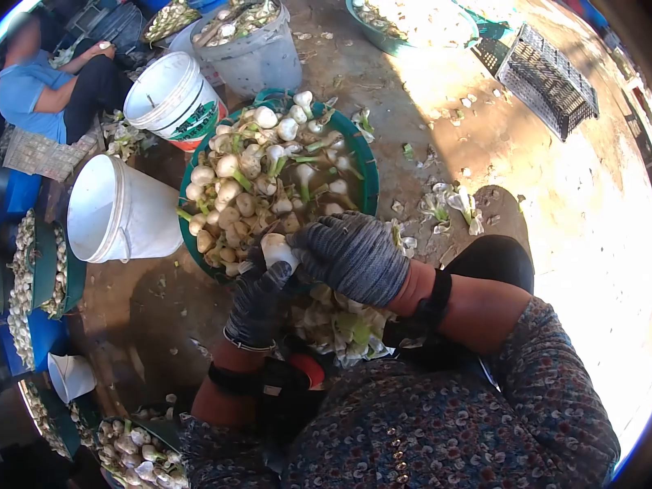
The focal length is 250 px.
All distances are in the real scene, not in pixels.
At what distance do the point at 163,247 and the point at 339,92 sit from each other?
811 millimetres

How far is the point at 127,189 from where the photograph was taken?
466mm

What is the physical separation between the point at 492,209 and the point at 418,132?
347 mm

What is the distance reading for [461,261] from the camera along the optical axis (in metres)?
0.385

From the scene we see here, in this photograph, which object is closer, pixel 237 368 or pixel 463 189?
pixel 237 368

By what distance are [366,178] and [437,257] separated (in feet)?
1.074

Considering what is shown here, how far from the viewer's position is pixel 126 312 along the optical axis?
2.619ft

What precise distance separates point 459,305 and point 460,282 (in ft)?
0.090

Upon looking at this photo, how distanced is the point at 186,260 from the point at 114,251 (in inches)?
12.47

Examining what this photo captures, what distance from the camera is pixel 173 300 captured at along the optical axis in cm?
76.9

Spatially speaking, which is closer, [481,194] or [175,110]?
[175,110]

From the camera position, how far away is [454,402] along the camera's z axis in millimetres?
204

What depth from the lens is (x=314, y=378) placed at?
581 millimetres

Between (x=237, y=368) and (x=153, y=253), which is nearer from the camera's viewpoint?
(x=237, y=368)

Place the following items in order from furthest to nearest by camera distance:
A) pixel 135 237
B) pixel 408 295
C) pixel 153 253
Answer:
pixel 153 253, pixel 135 237, pixel 408 295

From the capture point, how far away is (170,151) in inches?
32.36

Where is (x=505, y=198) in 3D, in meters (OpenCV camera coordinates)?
(0.609, -0.156, 0.677)

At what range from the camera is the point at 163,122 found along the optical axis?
0.572 meters

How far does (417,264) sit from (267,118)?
52.3cm

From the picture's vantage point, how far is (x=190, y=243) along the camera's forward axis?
602 mm

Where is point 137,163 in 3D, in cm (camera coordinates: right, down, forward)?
(-82.8, -37.1, 84.0)

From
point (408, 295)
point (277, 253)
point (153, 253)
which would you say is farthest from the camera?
point (153, 253)

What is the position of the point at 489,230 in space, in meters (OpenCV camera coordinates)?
(0.514, -0.044, 0.663)
